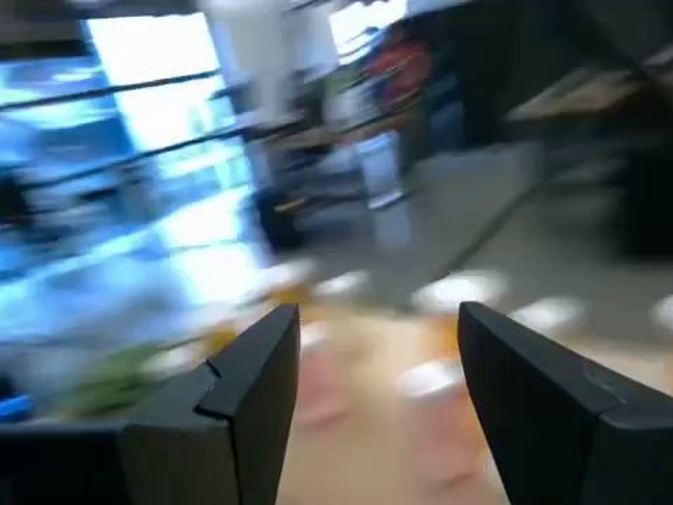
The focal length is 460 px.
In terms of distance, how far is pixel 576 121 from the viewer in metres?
2.52

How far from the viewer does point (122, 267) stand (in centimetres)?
352.5

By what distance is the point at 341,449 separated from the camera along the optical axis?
0.27 meters

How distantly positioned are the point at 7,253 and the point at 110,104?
1310 millimetres

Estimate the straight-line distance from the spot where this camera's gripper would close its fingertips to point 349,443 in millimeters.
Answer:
191

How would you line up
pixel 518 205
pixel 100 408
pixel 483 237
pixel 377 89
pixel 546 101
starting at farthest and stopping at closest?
pixel 377 89 → pixel 518 205 → pixel 483 237 → pixel 546 101 → pixel 100 408

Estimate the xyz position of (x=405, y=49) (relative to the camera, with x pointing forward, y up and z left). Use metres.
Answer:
(3.499, 1.564, -0.537)

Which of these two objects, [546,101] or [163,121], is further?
[163,121]

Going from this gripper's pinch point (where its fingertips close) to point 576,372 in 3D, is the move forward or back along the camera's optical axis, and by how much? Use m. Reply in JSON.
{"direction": "back", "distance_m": 0.039}

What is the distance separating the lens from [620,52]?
240.7cm

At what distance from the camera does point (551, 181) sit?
10.541 ft

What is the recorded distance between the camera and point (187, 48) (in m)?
3.72

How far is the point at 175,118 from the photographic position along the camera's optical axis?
12.211ft

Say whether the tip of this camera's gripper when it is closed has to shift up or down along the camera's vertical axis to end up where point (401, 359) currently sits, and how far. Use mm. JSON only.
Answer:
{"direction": "down", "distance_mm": 62}

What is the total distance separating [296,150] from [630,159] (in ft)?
7.51

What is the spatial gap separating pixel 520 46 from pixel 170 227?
10.146 feet

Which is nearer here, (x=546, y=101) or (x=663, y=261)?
(x=663, y=261)

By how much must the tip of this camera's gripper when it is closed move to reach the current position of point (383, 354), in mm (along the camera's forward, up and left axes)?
(243, -60, -24)

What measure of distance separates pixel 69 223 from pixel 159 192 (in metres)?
0.68

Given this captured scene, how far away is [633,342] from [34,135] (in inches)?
151.71

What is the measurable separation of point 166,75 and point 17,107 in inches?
41.96

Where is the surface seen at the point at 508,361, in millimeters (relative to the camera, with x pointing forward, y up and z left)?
(82, -20, -31)

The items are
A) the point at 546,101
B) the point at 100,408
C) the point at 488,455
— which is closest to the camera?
the point at 488,455

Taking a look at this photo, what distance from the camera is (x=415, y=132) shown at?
3642 mm

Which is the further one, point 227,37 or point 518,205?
point 227,37

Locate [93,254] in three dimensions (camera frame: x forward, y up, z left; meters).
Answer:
(3.504, -0.016, 1.855)

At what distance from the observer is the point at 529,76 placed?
2.90 m
